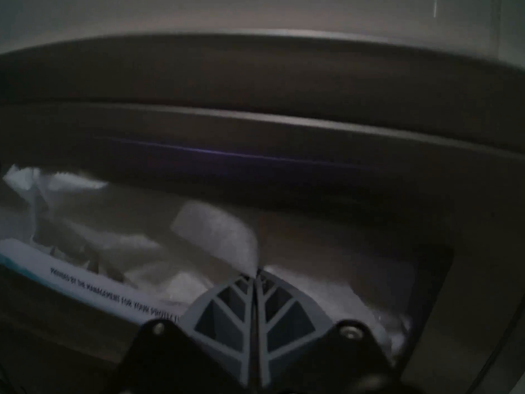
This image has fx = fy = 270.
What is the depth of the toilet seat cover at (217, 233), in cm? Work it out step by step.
True span ≈ 4.4 cm
Endpoints: (178, 211), (258, 256)
Span in the image = sqrt((258 - 178)^2 + (256 - 211)^2) = 92 px
Distance = focal length * true span / span in the image = 270 * 4.4 / 92 = 12.9 cm
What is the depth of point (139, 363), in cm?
6.2
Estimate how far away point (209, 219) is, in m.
0.126
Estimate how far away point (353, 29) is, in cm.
8.0
